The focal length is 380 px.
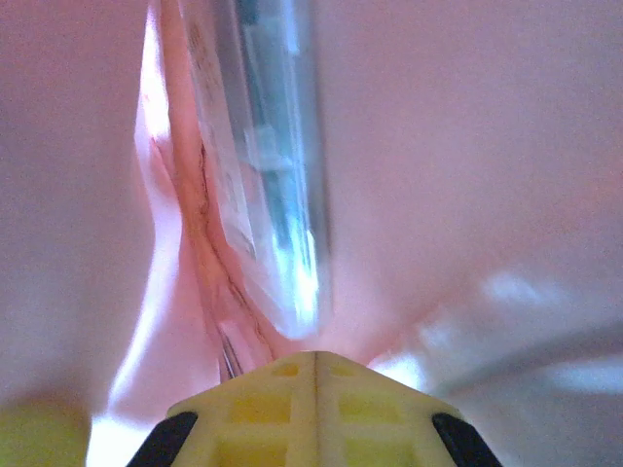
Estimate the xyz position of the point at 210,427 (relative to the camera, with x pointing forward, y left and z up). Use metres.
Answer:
(0.060, 0.015, -0.031)

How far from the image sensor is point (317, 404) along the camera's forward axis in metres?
0.067

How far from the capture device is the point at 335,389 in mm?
72

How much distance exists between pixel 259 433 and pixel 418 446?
24mm

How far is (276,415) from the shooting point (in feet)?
0.241

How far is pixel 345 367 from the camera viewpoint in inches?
3.24

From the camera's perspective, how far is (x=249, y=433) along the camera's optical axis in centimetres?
5.9

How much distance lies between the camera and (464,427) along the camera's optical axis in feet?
0.196

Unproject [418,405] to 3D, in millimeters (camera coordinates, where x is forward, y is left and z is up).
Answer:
(66, -19, -30)

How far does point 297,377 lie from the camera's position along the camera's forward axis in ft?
0.251

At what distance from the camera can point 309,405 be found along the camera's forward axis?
6.6 centimetres

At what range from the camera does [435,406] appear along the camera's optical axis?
2.61 inches

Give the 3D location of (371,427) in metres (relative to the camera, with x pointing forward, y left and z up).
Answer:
(0.060, -0.010, -0.031)
